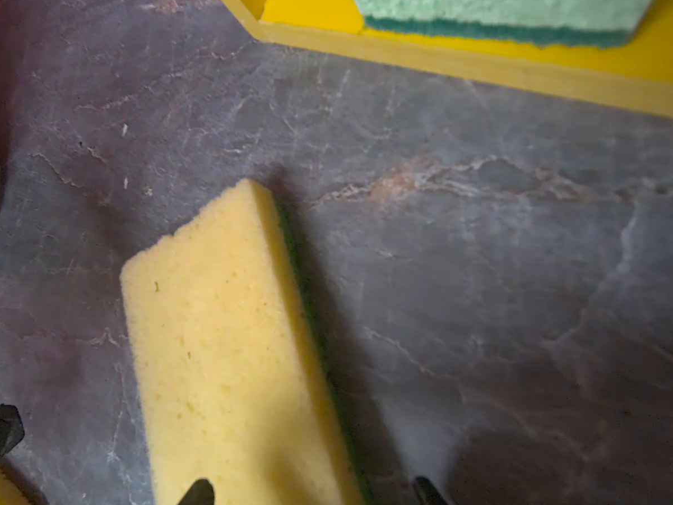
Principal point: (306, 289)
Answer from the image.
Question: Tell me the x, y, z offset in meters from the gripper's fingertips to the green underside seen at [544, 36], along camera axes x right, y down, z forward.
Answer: (0.060, -0.108, -0.003)

